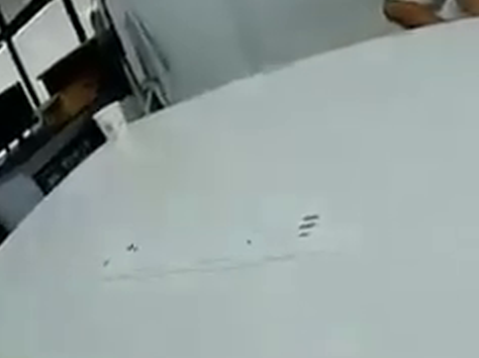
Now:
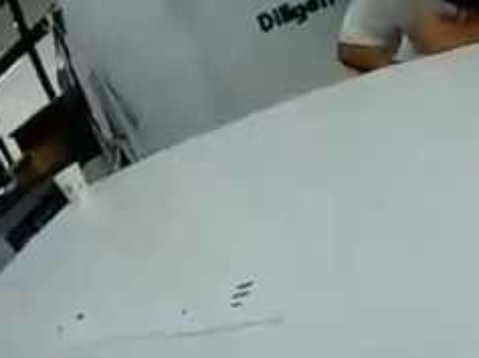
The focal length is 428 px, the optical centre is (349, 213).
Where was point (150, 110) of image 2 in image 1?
[184, 54]
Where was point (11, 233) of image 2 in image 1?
[38, 174]
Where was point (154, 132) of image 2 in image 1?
[188, 76]
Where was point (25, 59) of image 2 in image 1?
[56, 2]
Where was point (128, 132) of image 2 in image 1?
[161, 75]
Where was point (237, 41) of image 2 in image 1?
out of view
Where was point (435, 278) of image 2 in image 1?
out of view
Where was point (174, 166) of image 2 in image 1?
[216, 109]
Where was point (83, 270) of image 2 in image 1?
[124, 206]
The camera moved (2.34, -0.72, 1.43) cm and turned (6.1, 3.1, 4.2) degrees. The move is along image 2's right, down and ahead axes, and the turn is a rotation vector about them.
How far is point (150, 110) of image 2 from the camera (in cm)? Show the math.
Match in image 1: (184, 54)
Lens distortion: too large to triangulate
Depth ≈ 232.2 cm
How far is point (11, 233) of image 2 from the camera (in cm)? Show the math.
Match in image 1: (38, 174)
Lens distortion: too large to triangulate
Depth ≈ 166.3 cm
